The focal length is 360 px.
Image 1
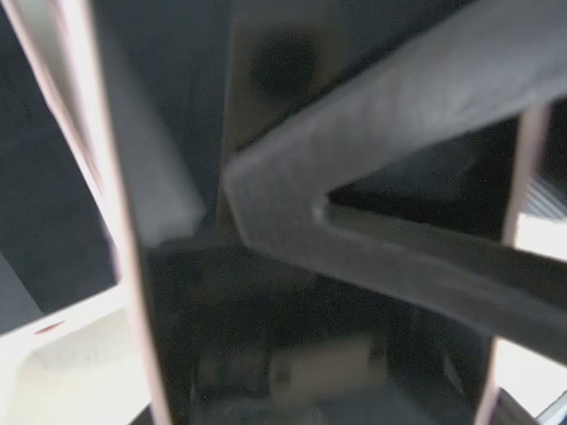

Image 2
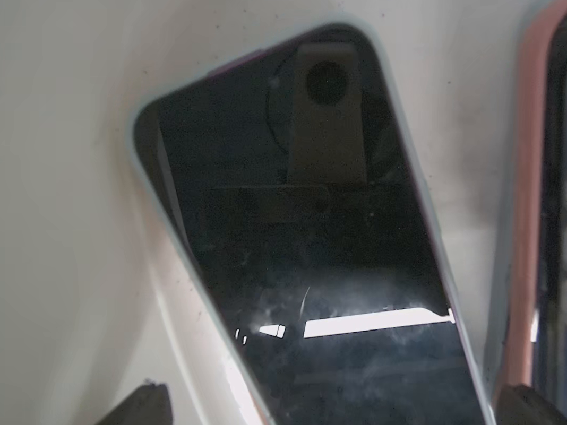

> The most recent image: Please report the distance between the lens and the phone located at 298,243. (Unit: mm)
121
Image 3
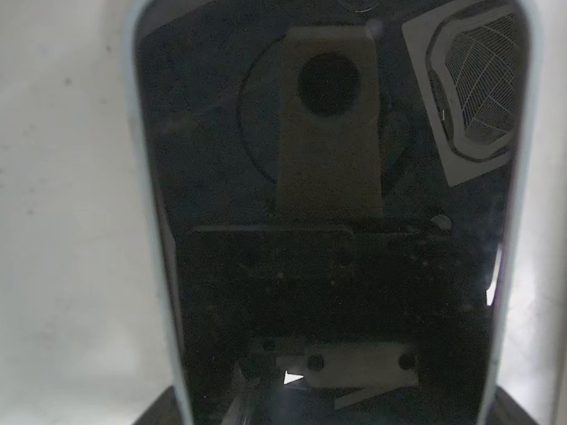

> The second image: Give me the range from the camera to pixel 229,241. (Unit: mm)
122
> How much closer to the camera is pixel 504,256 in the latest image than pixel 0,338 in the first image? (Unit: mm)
131
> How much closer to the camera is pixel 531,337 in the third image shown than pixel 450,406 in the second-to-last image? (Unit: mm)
55
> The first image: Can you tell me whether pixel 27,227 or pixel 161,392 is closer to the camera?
pixel 161,392
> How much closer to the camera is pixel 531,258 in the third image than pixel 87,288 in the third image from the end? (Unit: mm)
133
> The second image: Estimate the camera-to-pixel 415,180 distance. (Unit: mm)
113
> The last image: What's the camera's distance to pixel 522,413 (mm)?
75
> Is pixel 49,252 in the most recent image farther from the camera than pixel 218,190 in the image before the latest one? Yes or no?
No.
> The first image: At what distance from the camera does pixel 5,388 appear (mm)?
214
